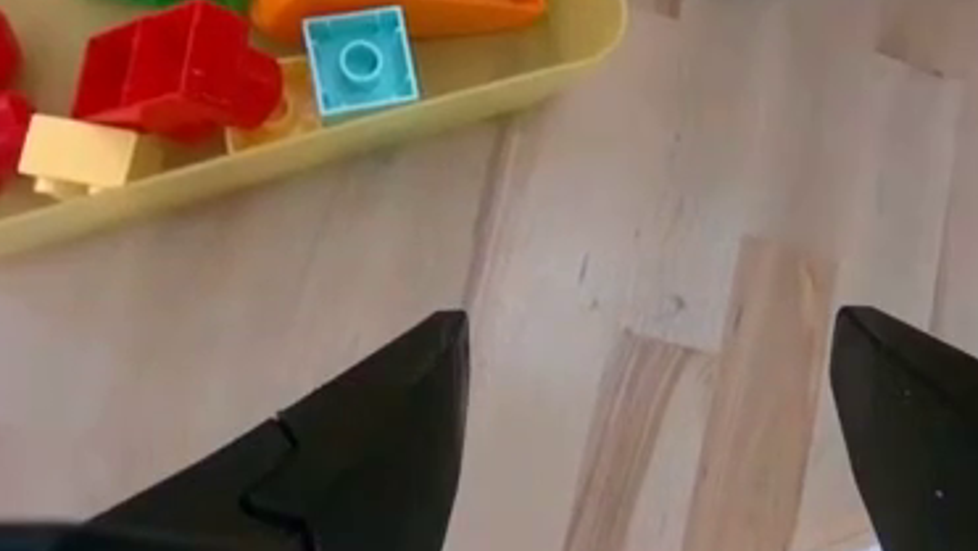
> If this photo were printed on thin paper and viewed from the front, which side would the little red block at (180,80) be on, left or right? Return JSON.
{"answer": "left"}
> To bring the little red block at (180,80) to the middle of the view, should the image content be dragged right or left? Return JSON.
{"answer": "right"}
